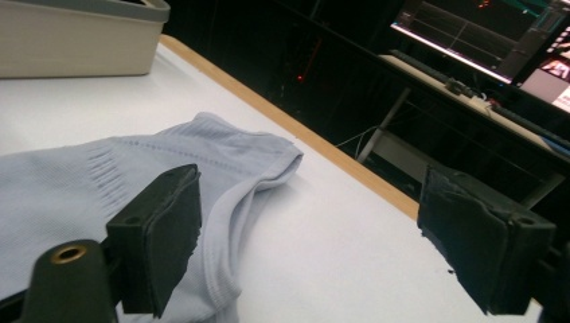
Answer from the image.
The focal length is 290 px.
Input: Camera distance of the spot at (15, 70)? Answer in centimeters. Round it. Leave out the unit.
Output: 27
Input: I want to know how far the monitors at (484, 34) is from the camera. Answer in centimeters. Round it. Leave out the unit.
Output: 129
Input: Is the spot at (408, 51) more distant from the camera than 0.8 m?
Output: yes
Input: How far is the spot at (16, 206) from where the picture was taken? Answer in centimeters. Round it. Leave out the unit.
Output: 14
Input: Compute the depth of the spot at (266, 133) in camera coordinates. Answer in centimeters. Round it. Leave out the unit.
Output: 31
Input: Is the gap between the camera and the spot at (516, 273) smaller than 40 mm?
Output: no
